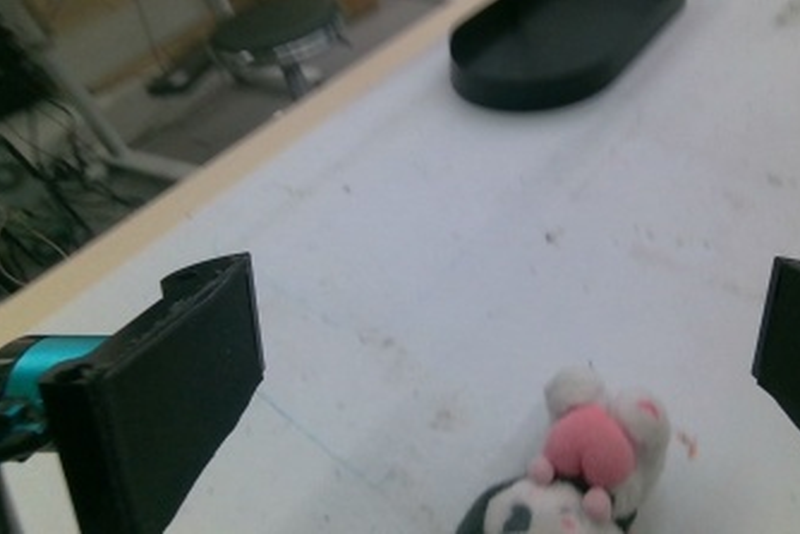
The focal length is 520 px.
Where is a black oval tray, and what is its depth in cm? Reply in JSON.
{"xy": [549, 44], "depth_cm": 48.7}
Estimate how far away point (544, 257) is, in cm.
30.4
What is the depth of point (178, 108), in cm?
186.0
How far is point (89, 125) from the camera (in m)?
1.500
